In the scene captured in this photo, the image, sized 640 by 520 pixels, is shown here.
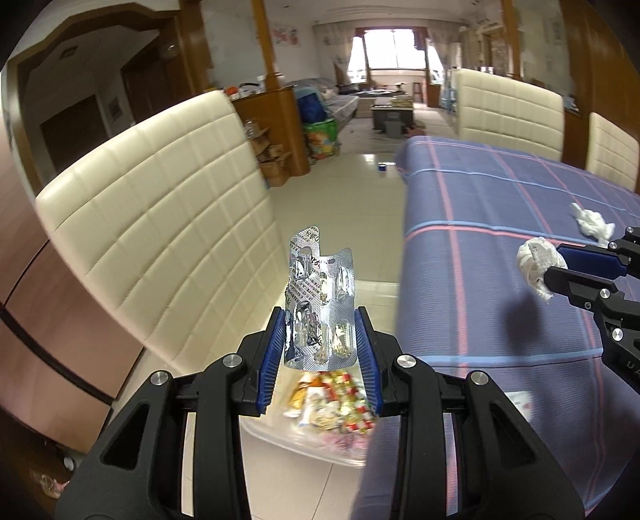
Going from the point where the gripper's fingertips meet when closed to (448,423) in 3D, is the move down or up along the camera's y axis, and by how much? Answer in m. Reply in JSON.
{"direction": "down", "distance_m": 0.056}

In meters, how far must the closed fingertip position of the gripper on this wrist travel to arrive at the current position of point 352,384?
0.28

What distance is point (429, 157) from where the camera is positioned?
0.42 m

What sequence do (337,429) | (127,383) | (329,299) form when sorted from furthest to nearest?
(127,383), (337,429), (329,299)

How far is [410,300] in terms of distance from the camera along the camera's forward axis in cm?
21.6

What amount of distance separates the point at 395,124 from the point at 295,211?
201.1 cm

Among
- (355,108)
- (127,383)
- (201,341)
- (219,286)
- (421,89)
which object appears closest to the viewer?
(201,341)

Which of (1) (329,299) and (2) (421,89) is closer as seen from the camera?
(1) (329,299)

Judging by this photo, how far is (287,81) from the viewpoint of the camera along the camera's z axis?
10.918 feet

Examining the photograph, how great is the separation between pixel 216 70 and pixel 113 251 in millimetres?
2570

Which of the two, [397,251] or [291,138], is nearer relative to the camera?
[397,251]

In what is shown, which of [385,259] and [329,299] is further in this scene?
[385,259]

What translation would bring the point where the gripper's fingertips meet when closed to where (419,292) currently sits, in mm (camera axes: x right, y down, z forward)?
(92, -3, 81)

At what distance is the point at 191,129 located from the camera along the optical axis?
32.5cm

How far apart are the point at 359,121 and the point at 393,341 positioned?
4.36 meters

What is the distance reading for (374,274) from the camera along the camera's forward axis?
1.25 m

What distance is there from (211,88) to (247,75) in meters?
0.39

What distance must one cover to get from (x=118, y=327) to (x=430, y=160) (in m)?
1.45

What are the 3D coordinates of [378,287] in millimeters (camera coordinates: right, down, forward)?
(148, 74, 599)

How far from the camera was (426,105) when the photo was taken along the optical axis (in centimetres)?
448.2

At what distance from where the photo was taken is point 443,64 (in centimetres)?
359.6

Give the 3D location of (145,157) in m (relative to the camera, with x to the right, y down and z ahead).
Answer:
(-0.247, -0.142, 0.265)

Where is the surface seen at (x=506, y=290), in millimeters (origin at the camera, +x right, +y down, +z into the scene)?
(176, 31, 182)

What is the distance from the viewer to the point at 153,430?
0.135ft

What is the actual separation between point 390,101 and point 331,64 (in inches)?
113.32

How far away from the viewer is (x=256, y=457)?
2.187ft

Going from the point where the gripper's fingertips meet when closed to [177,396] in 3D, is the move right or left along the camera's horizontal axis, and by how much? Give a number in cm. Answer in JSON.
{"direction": "left", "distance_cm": 4.6}
